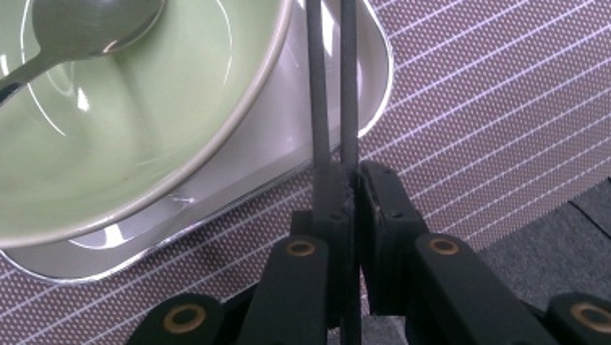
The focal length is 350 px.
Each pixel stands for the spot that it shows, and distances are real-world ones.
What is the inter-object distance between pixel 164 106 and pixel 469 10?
4.96 inches

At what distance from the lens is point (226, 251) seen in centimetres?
14.1

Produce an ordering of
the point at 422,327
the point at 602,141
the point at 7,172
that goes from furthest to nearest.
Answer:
the point at 602,141 → the point at 7,172 → the point at 422,327

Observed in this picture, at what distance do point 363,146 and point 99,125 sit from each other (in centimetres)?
9.7

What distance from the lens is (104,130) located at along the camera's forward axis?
12.8 cm

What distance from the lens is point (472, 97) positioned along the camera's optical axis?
0.141 metres

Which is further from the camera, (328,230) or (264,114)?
(264,114)

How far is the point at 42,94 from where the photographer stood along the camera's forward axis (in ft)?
0.413

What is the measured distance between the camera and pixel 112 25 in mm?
114

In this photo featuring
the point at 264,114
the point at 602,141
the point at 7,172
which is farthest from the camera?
the point at 602,141

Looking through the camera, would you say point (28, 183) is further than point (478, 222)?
No

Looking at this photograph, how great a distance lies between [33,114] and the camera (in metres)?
0.123

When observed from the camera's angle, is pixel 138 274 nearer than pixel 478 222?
Yes

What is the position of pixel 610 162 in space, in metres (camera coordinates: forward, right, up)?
(0.165, 0.149, 0.005)

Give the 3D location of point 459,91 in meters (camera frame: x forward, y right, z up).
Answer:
(0.140, 0.063, 0.033)

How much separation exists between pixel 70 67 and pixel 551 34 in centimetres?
18.7

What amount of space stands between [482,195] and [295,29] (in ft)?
0.350

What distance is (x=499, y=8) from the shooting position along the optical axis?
14.0 centimetres

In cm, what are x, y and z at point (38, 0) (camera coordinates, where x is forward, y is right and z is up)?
(11.1, -8.2, 5.3)

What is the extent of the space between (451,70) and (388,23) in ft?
0.105

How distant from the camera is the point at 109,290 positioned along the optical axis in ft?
0.455

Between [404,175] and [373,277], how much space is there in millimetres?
71

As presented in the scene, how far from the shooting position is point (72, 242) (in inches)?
5.19
